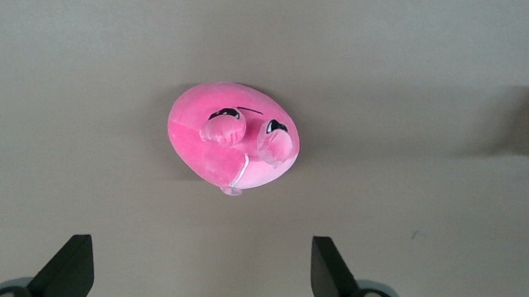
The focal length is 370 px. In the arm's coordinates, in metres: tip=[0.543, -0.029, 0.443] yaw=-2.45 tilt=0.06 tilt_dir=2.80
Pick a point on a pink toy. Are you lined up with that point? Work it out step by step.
Pink toy: at (232, 133)
Going straight down, the gripper lands at: (210, 118)
Gap right in the picture ≈ 0.026 m
Gap up in the picture ≈ 0.008 m, ignoring height (the point only appears below the landing spot because of the viewpoint)
Picture right, in the arm's axes = (cos(yaw), sin(yaw)) = (cos(-2.45), sin(-2.45)) = (-0.770, -0.638)
Picture up, in the arm's axes = (-sin(yaw), cos(yaw)) = (0.638, -0.770)
Move = gap right × picture right + gap up × picture up = 0.026 × (-0.770, -0.638) + 0.008 × (0.638, -0.770) = (-0.015, -0.023) m
New position = tip + move = (0.543, -0.029) + (-0.015, -0.023) = (0.528, -0.052) m
Distance to move = √((-0.015)² + (-0.023)²) = 0.027 m
Lined up (within 0.02 m)? 0.027 ≥ 0.02, so no
